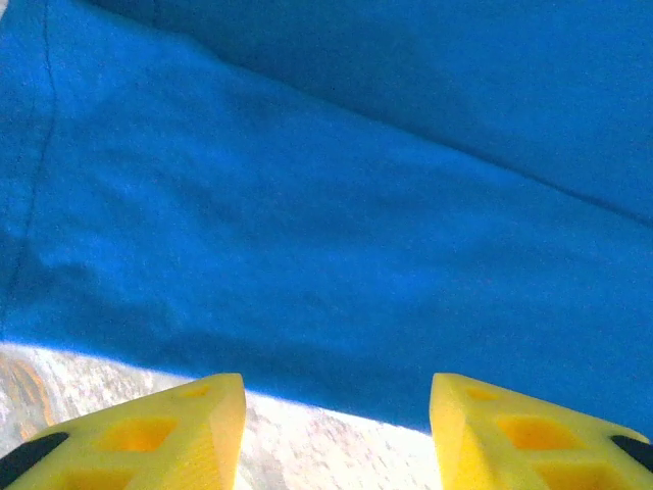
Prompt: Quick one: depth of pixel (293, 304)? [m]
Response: 0.148

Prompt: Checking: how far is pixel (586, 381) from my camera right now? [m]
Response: 0.169

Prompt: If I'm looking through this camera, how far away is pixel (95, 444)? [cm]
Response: 6.1

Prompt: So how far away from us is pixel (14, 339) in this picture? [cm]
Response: 13.4

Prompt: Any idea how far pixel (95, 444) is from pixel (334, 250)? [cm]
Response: 9.5

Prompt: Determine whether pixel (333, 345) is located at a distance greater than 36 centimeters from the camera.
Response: Nope.

